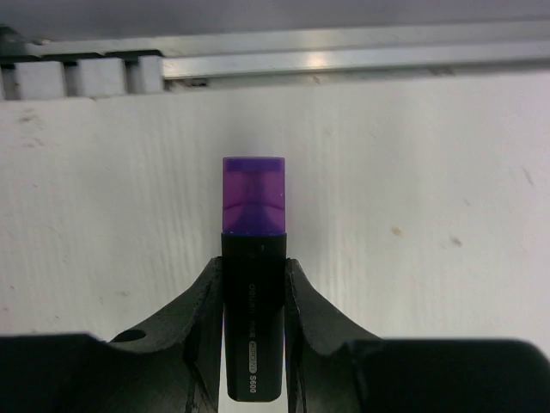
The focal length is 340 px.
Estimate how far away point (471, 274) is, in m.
0.171
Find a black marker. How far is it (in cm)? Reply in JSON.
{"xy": [253, 236], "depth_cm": 13.2}
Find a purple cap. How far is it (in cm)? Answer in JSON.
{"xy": [253, 180], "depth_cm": 13.0}
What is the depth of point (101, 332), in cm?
16.4
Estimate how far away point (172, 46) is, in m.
0.173
